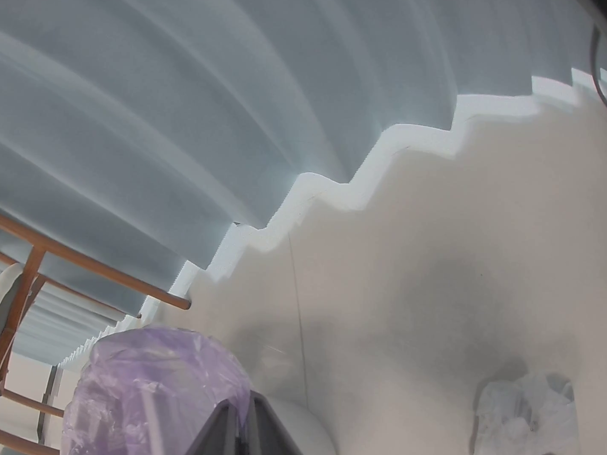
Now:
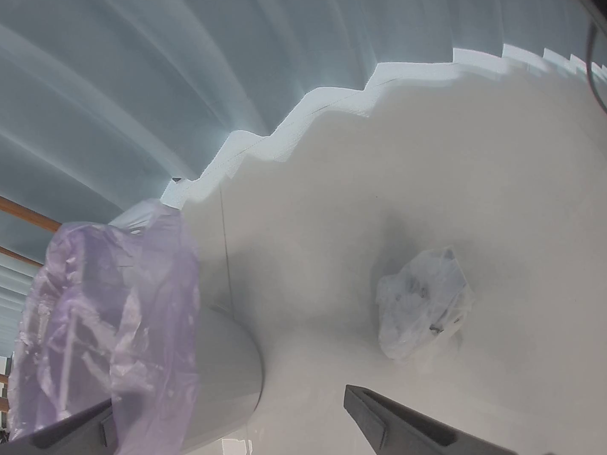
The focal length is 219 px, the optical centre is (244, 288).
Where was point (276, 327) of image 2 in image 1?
[359, 427]
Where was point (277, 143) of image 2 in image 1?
[355, 190]
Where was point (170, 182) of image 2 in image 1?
[232, 226]
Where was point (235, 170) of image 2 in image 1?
[306, 220]
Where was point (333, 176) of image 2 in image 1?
[429, 242]
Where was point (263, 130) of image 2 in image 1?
[341, 177]
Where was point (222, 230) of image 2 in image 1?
[294, 293]
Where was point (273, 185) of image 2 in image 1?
[355, 244]
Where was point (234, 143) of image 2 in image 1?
[304, 186]
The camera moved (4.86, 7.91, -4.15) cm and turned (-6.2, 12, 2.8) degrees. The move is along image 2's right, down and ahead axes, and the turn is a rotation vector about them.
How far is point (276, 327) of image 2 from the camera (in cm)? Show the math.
In image 1: (359, 427)
Lens distortion: too large to triangulate
Estimated depth ~ 29.4 cm
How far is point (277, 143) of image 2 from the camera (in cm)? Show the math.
In image 1: (355, 190)
Lens distortion: too large to triangulate
Estimated depth ~ 42.0 cm
